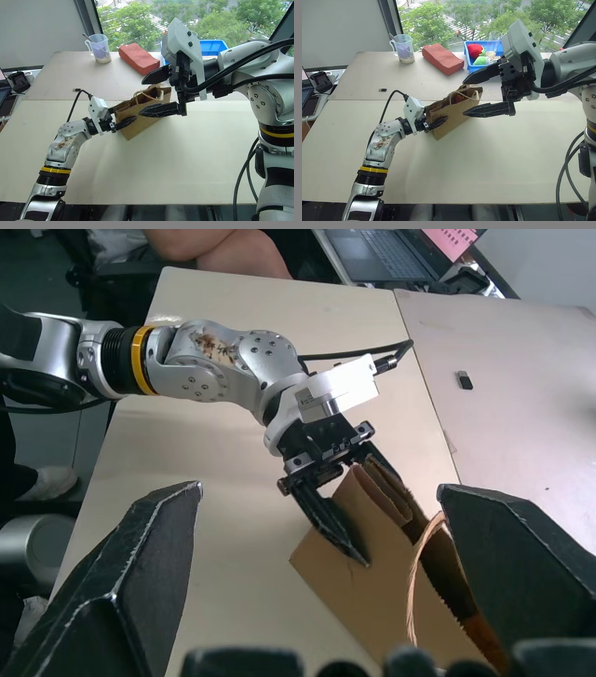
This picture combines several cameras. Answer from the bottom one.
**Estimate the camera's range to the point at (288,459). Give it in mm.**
255 mm

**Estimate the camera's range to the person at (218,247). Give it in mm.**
774 mm

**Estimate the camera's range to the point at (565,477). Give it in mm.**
461 mm

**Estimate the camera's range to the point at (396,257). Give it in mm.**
1058 mm

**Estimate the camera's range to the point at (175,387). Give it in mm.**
302 mm

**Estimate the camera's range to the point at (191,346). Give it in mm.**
286 mm

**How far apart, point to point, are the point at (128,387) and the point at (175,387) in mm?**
44 mm

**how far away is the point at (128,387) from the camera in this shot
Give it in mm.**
310 mm

